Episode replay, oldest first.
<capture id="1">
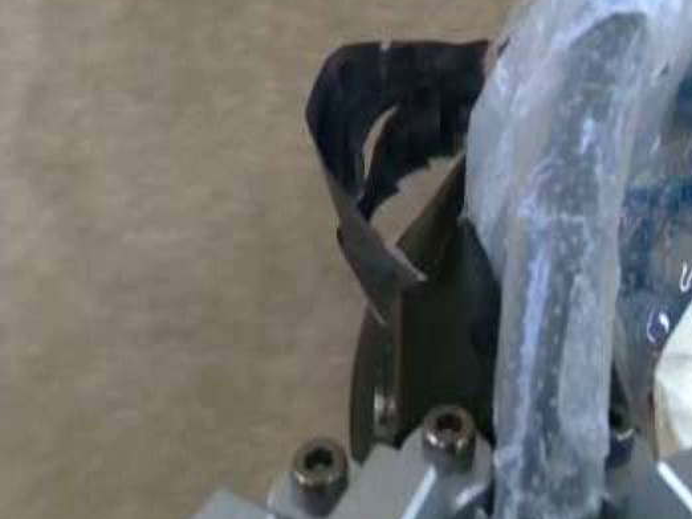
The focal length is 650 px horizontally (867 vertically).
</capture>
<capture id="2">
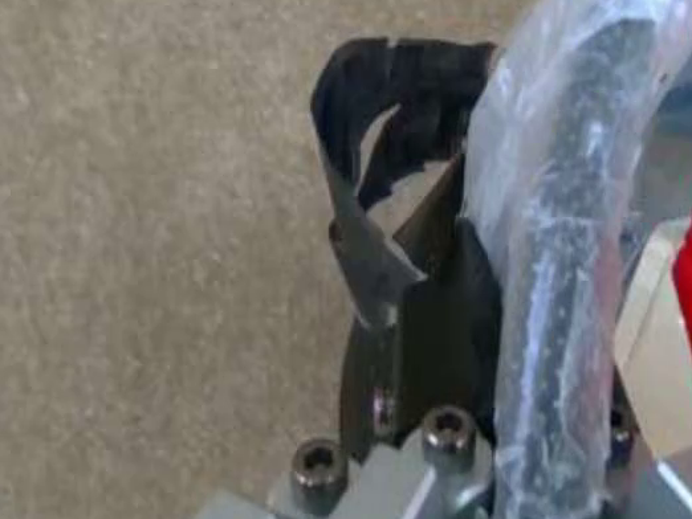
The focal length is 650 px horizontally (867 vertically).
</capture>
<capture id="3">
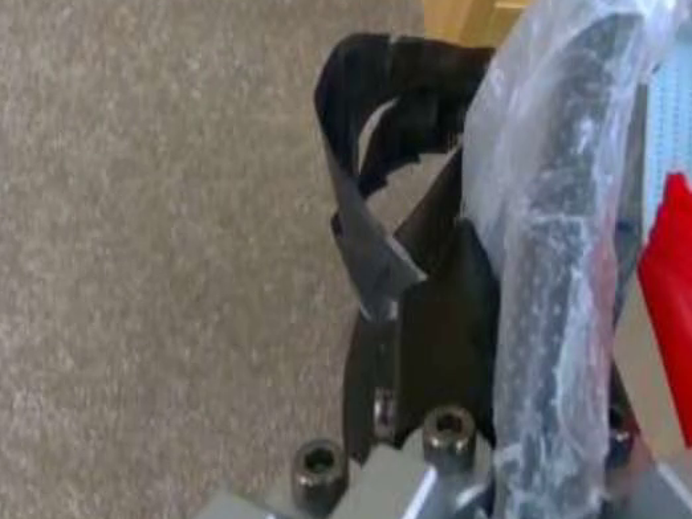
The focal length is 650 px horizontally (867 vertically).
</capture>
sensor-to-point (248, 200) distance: 429 millimeters
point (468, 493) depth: 97 millimeters
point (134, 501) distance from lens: 374 millimeters
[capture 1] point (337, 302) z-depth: 446 millimeters
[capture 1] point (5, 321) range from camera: 442 millimeters
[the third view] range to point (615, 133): 103 millimeters
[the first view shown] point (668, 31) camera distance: 111 millimeters
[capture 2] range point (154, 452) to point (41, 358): 78 millimeters
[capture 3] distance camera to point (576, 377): 93 millimeters
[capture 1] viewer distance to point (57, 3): 522 millimeters
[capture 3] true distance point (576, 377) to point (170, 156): 373 millimeters
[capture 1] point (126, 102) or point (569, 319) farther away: Point (126, 102)
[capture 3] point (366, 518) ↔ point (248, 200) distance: 354 millimeters
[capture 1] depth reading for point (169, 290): 451 millimeters
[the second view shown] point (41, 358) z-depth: 397 millimeters
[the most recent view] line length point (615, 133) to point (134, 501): 337 millimeters
